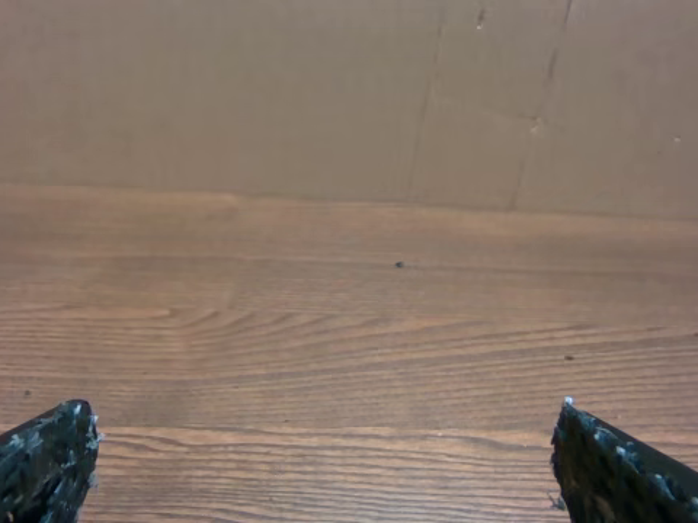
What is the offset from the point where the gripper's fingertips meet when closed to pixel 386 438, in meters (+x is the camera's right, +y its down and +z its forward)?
(0.028, 0.078, 0.205)

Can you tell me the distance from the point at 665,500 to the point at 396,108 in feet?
1.830

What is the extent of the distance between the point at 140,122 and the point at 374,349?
405 millimetres

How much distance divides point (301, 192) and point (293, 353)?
0.308 m

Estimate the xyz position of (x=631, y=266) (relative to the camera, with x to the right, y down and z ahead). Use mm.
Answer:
(320, 6, 542)

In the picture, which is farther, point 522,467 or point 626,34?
point 626,34

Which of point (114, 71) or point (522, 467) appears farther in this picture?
point (114, 71)

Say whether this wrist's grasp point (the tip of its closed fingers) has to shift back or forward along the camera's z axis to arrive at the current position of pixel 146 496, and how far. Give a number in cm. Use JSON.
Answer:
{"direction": "forward", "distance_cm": 15.4}

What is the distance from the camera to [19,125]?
21.61 inches

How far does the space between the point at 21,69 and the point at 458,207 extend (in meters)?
0.553

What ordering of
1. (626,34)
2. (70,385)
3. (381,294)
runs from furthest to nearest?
(626,34)
(381,294)
(70,385)

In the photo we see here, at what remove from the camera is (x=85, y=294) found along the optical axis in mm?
396

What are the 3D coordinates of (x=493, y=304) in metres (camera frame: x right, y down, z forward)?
(0.135, 0.040, 0.447)

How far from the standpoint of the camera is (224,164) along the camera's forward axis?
59.4 cm

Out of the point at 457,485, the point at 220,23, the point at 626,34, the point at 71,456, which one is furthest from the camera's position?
the point at 626,34

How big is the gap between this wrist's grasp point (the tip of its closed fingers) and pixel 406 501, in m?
0.200

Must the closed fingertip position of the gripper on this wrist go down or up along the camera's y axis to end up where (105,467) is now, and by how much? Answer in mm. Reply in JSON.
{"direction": "down", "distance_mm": 83}

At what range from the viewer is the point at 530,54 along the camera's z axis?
0.562 m

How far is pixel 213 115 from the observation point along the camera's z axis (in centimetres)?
56.3

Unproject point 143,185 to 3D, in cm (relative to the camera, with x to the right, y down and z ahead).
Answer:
(-26.4, -9.8, 59.7)

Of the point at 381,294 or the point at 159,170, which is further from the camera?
the point at 159,170

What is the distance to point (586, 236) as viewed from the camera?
0.602 metres

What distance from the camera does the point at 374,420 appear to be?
31.2 centimetres

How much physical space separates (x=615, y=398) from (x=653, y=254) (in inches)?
11.74

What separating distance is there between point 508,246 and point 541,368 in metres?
0.210

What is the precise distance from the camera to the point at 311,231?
53.9 centimetres

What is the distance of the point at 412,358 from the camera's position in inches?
14.55
